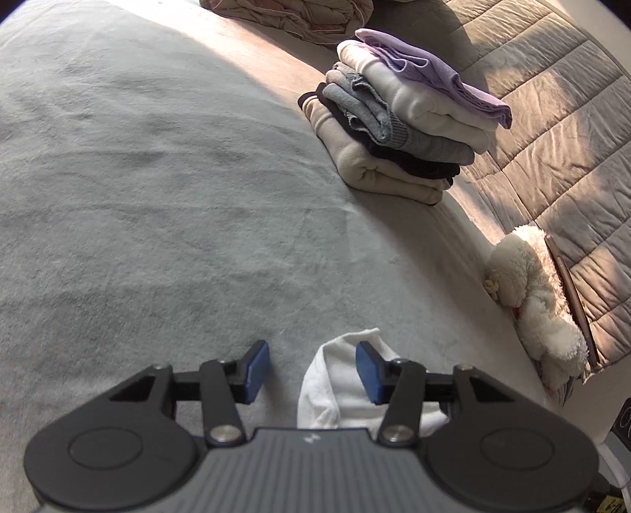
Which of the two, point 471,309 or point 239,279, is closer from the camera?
point 239,279

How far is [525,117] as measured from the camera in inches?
19.34

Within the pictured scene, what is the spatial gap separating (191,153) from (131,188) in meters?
0.067

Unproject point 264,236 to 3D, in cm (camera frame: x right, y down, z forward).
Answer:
(-3.5, -3.0, 21.6)

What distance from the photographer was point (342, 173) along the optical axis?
1.029ft

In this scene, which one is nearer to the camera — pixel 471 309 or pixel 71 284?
pixel 71 284

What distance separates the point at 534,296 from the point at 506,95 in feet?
1.711

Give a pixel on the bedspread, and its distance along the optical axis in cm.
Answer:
(158, 197), 18.2 cm

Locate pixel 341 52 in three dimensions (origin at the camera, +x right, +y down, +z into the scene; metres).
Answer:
(0.040, -0.290, 0.298)

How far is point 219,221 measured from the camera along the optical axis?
200 mm

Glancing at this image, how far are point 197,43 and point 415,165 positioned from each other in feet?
1.313

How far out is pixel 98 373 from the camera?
0.112 metres

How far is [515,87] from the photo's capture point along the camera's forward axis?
0.494 meters

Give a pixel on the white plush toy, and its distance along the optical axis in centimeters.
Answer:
(529,292), 39.8 centimeters

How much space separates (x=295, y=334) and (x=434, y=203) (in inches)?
12.82

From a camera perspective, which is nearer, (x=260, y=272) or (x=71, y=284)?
(x=71, y=284)

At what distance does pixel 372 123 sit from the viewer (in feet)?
0.872

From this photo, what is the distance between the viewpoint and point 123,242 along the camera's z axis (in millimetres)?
153

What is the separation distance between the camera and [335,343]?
0.614ft
